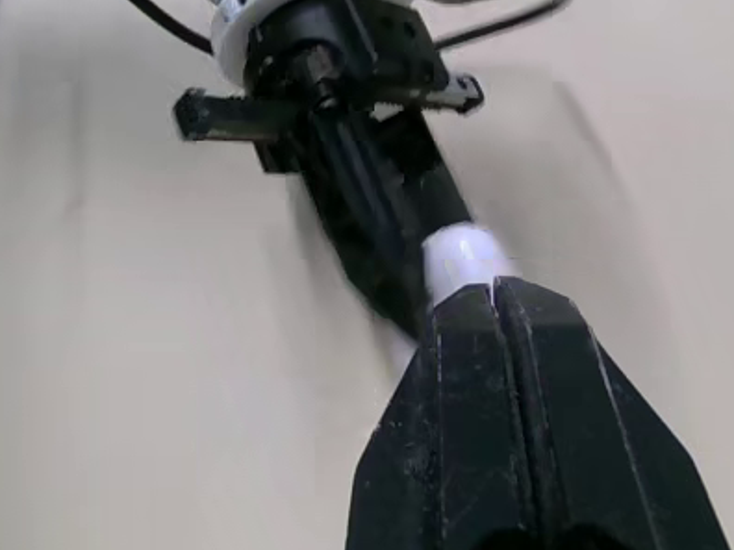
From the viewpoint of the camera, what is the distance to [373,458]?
0.066 metres

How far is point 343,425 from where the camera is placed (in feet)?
0.795

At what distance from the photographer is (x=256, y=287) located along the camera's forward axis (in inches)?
10.72

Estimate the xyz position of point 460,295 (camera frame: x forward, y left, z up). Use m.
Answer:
(0.088, -0.011, -0.002)

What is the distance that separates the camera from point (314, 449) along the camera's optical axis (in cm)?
23.9

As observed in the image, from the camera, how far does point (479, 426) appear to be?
0.065 m

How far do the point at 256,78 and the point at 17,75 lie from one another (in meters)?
0.180

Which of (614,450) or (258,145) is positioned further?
(258,145)

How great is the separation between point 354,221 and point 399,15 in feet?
0.223

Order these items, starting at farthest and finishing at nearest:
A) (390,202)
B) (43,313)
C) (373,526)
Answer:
(43,313) → (390,202) → (373,526)

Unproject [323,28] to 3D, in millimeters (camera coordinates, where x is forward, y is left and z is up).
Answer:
(203, 12, 70)

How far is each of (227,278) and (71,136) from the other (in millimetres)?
105

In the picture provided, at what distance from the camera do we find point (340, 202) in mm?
203

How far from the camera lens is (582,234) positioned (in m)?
0.279

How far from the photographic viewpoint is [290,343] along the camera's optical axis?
0.851 feet

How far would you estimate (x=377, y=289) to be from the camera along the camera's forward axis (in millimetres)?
200

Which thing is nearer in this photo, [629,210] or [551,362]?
[551,362]

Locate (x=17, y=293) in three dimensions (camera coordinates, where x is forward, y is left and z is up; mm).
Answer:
(279, 128, -6)

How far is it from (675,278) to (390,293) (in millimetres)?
130

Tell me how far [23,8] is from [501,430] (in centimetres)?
37.9

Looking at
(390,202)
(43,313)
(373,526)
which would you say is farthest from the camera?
(43,313)

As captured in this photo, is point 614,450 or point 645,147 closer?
point 614,450

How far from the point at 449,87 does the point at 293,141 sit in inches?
2.28
